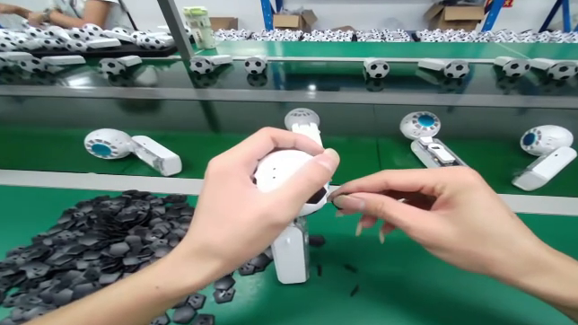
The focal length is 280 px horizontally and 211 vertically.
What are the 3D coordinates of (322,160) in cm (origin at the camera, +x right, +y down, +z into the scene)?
(2.2, -0.1, 17.4)

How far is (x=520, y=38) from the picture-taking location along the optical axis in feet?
6.41

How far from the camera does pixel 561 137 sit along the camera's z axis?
391 mm

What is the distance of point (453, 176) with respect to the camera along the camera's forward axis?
157mm

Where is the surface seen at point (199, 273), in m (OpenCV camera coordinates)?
(-0.051, 0.085, 0.163)

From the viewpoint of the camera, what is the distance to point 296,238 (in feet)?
0.71

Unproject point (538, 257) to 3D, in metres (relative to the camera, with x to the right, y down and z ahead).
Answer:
(0.135, 0.069, 0.135)

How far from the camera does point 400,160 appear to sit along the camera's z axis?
1.679ft

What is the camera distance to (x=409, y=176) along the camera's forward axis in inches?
6.72

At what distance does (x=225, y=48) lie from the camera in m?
4.27

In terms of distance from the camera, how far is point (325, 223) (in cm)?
32.4

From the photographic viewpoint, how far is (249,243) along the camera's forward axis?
0.16m
